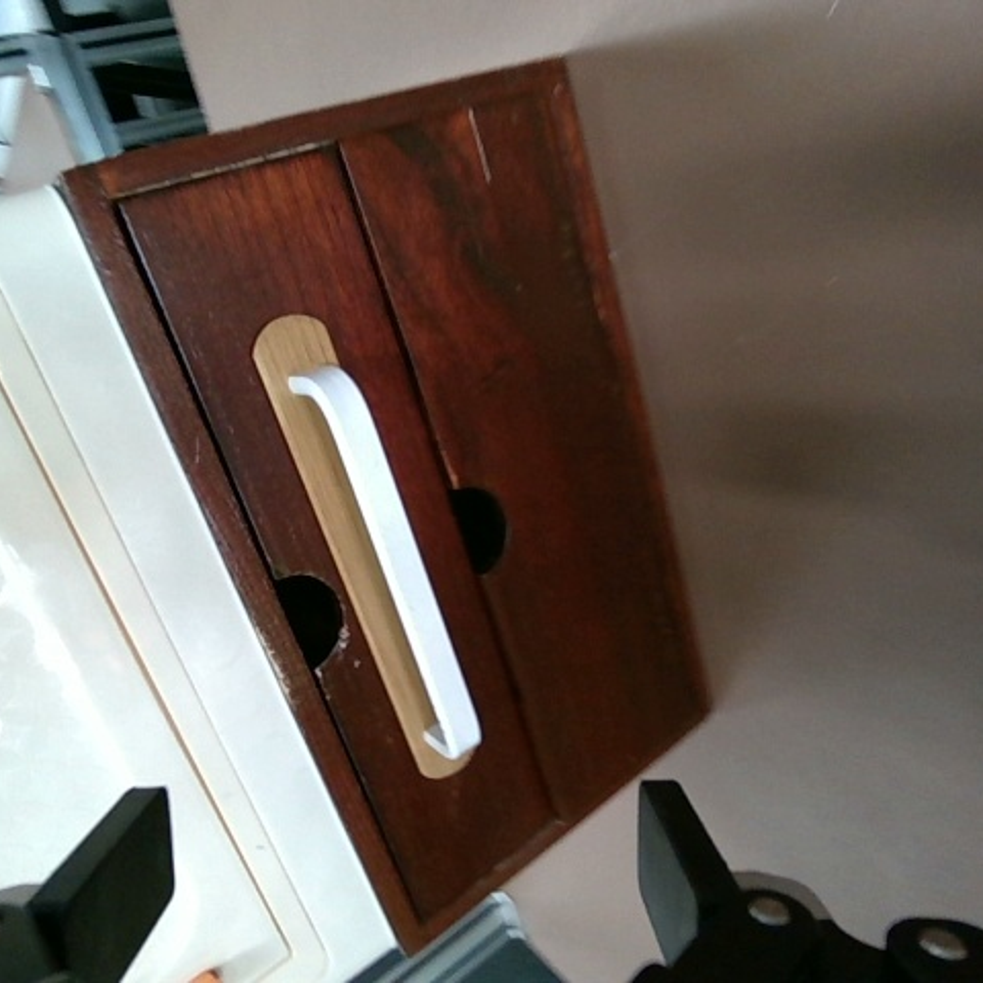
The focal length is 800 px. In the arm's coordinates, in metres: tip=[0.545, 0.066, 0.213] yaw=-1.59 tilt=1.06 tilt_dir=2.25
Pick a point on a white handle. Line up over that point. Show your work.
White handle: pixel (455, 736)
Spot straight below the gripper: (952, 388)
Offset right in the image ≈ -0.059 m
Offset up in the image ≈ -0.133 m
Image right, in the arm's axes = (cos(yaw), sin(yaw)) = (cos(-1.59), sin(-1.59)) = (-0.019, -1.000)
Image up, in the arm's axes = (-sin(yaw), cos(yaw)) = (1.000, -0.019)
Move = offset right × image right + offset up × image up = -0.059 × (-0.019, -1.000) + (-0.133) × (1.000, -0.019) = (-0.132, 0.062) m
Goal = tip + move = (0.545, 0.066) + (-0.132, 0.062) = (0.413, 0.128) m
Length of the move = √((-0.132)² + 0.062²) = 0.146 m
Lined up already (within 0.02 m)? 0.146 ≥ 0.02, so no
